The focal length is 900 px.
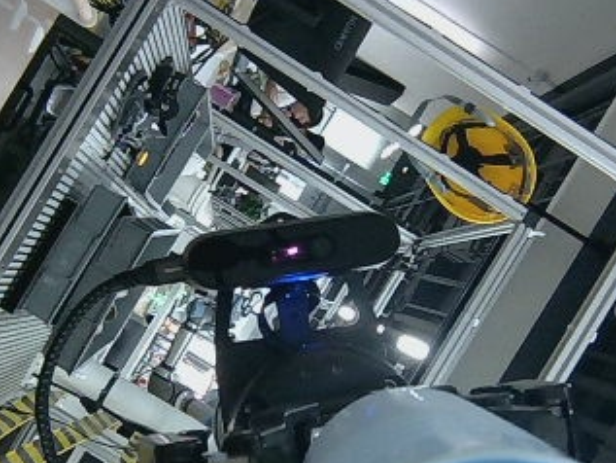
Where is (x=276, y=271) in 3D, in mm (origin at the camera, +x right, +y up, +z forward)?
(-13, -16, 368)

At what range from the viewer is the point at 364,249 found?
14.84 inches

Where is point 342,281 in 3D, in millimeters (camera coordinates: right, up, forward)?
(15, -22, 397)

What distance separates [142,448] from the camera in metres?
0.279

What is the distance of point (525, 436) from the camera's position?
0.695 ft

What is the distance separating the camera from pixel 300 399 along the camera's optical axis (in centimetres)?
33.0

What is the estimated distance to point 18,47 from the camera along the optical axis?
49.19 inches

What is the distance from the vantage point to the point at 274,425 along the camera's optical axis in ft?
0.900

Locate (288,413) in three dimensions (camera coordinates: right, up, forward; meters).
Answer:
(-0.006, -0.059, 0.287)

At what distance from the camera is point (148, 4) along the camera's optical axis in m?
1.921

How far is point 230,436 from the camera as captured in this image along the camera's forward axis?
278 millimetres

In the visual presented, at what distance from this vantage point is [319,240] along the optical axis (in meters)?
0.374
